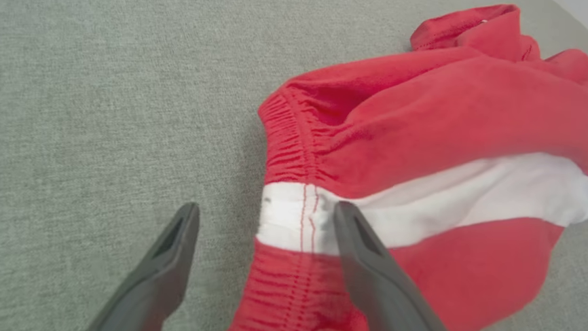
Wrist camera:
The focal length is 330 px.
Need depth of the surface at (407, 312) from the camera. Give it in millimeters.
The surface at (407, 312) sits about 68mm away.
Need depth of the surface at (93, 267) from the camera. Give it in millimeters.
The surface at (93, 267) sits about 115mm away.
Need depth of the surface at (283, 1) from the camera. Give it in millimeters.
The surface at (283, 1) sits about 267mm away.
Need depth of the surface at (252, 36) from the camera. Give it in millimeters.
The surface at (252, 36) sits about 224mm away.
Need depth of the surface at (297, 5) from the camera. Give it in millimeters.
The surface at (297, 5) sits about 271mm away.
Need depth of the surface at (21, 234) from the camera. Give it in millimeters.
The surface at (21, 234) sits about 111mm away.
